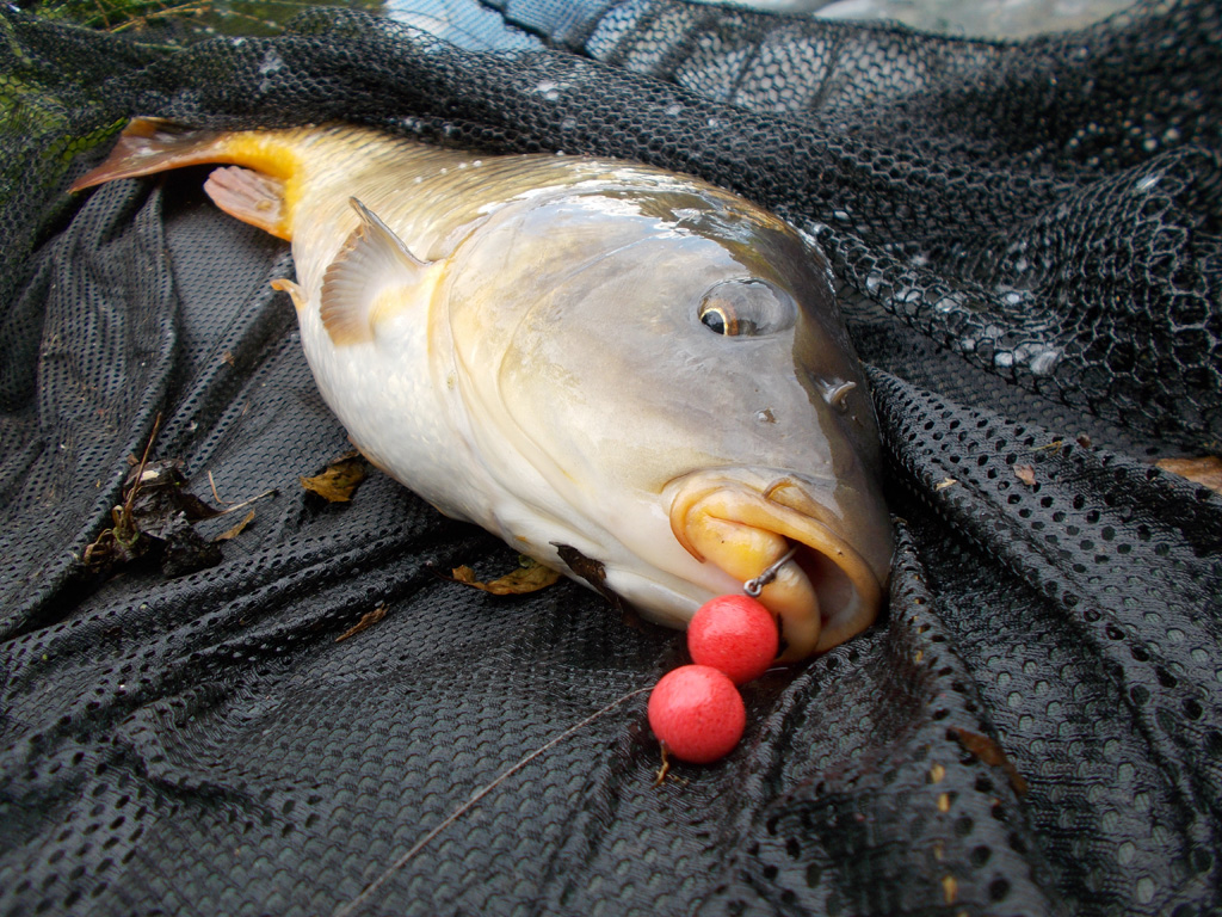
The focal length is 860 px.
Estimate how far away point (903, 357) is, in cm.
23.8
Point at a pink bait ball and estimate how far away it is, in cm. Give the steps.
Position in the image: (697, 713)
Edges: (665, 675), (728, 752)
Apparent span = sqrt((728 - 665)^2 + (752 - 675)^2) = 99 px
Real span: about 1.8 cm
Depth = focal length * real span / apparent span = 860 * 1.8 / 99 = 15.6 cm
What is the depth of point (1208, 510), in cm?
15.8
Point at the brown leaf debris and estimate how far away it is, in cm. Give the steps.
Position in the image: (512, 579)
Edges: (455, 580), (559, 576)
Apparent span = sqrt((559 - 455)^2 + (580 - 576)^2) = 104 px
Real span: about 2.6 cm
Depth = focal length * real span / apparent span = 860 * 2.6 / 104 = 21.5 cm
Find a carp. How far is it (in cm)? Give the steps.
Position in the image: (573, 357)
Edges: (140, 118), (892, 547)
Apparent span = sqrt((892 - 140)^2 + (547 - 118)^2) = 866 px
Real span: about 19.6 cm
Depth = focal length * real span / apparent span = 860 * 19.6 / 866 = 19.5 cm
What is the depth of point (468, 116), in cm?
31.5
